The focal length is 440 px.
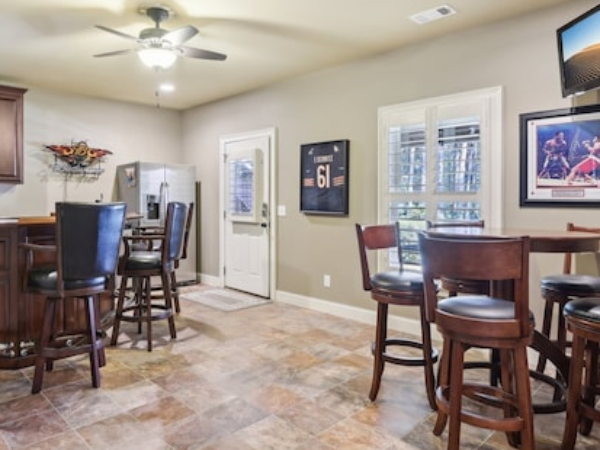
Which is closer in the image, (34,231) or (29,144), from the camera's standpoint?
(34,231)

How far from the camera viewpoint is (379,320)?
2.87 m

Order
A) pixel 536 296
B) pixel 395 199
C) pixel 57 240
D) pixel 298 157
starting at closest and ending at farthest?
1. pixel 57 240
2. pixel 536 296
3. pixel 395 199
4. pixel 298 157

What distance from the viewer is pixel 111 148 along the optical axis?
594cm

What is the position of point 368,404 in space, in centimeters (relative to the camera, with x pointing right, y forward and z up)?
(40, 282, -109)

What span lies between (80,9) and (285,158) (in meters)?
2.78

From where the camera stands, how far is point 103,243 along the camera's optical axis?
108 inches

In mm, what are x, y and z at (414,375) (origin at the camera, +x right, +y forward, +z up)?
(794, 3309, -1062)

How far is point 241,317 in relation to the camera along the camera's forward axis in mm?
4698

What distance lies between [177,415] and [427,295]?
1.55m

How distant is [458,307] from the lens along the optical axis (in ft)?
7.00

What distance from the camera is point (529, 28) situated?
11.6 ft

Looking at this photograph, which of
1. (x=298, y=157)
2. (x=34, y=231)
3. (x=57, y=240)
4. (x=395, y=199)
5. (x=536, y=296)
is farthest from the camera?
(x=298, y=157)

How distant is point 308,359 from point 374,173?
1966mm

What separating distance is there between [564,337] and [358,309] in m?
1.94

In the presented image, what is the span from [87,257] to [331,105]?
312 centimetres

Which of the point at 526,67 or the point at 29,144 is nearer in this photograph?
the point at 526,67

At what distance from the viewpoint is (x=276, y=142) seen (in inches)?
212

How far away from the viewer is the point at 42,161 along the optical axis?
5326 millimetres

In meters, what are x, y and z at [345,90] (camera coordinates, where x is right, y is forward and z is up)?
(0.46, 4.71, 1.43)

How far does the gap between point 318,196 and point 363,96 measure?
1.16 meters

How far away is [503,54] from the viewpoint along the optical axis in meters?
3.66

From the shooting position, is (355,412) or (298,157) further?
(298,157)
